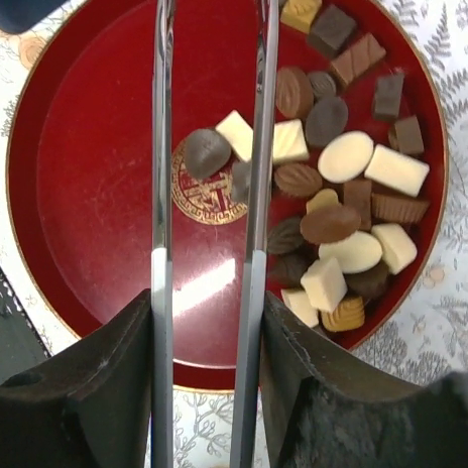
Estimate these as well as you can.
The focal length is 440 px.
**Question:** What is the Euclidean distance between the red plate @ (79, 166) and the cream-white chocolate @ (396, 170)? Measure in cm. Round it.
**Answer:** I get 23 cm.

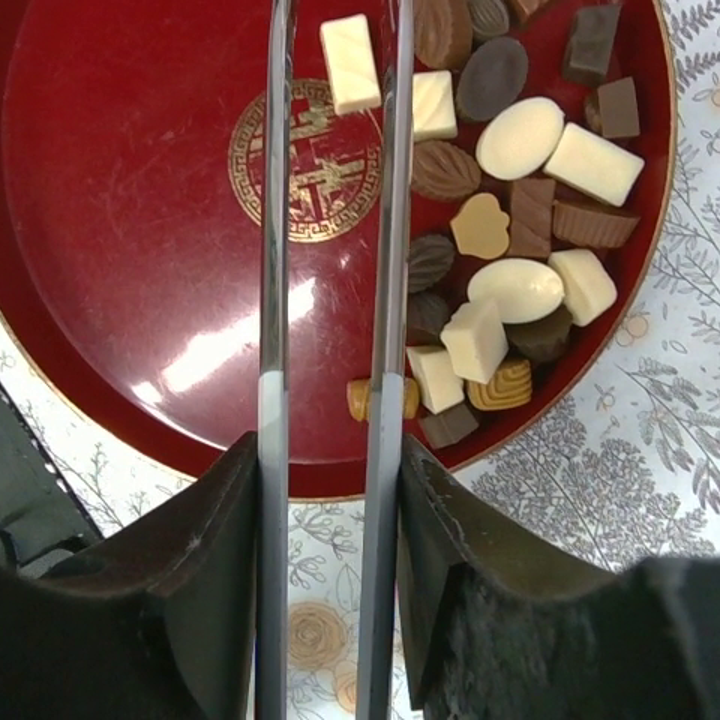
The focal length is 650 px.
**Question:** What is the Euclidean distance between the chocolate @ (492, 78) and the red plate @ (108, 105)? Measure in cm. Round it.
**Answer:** I get 17 cm.

